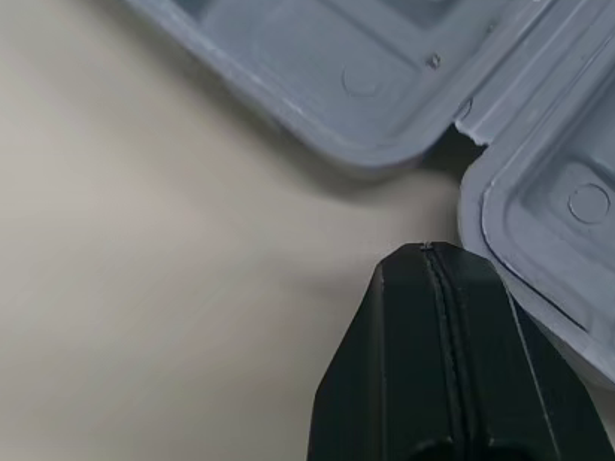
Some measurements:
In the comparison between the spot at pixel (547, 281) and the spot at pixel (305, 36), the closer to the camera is the spot at pixel (547, 281).
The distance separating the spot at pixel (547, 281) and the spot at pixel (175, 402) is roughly 6.9 centimeters.
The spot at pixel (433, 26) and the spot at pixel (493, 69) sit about 1.9 centimeters from each other.
